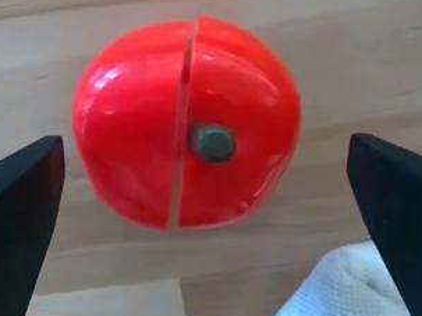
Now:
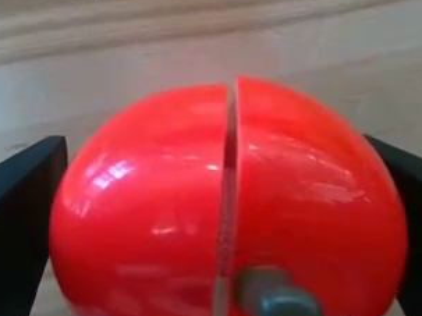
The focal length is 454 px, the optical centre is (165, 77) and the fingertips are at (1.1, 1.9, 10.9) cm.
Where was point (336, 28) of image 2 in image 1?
out of view
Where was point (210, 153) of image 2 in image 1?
[174, 59]
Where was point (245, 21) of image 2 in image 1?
out of view
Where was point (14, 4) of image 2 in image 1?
out of view
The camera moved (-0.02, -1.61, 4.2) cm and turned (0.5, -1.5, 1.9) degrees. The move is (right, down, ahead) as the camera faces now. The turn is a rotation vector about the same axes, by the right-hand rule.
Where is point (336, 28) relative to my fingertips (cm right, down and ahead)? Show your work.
Same point in image 1: out of view, so can't triangulate
Depth by eye ≈ 11.6 cm
Right of the camera = (x - centre x) · depth / focal length = (336 - 165) · 11.6 / 454 = 4.4 cm
Down from the camera = (y - centre y) · depth / focal length = (28 - 77) · 11.6 / 454 = -1.3 cm
From the fingertips = (right, down, depth) - fingertips = (4.4, -1.3, 11.6) - (1.1, 1.9, 10.9) = (3.3, -3.2, 0.7) cm
Would closing now pinch that exact spot? no
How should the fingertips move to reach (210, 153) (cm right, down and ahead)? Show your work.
Same point in image 1: (174, 59)
Lens distortion: small
With the camera's turn undone = (174, 59) rotated by (-0.5, 1.5, -1.9) degrees = (185, 62)
Disparity in y = 62 - 153 = -91 px
Pixels from centre = 62 - 77 = -15 px
Depth = (focal length · move down - pixels from centre · move ahead) / disparity = (454 · (-1.61) - (-15) · 4.2) / (-91) = (-730.94 - (-63)) / (-91) = -667.94 / (-91) = 7.3 cm
Right of the camera = (x - centre x) · depth / focal length = (210 - 165) · 7.3 / 454 = 0.7 cm
Down from the camera = (y - centre y) · depth / focal length = (153 - 77) · 7.3 / 454 = 1.2 cm
From the fingertips = (right, down, depth) - fingertips = (0.7, 1.2, 7.3) - (1.1, 1.9, 10.9) = (-0.4, -0.7, -3.6) cm
Would closing now pinch that exact spot? no
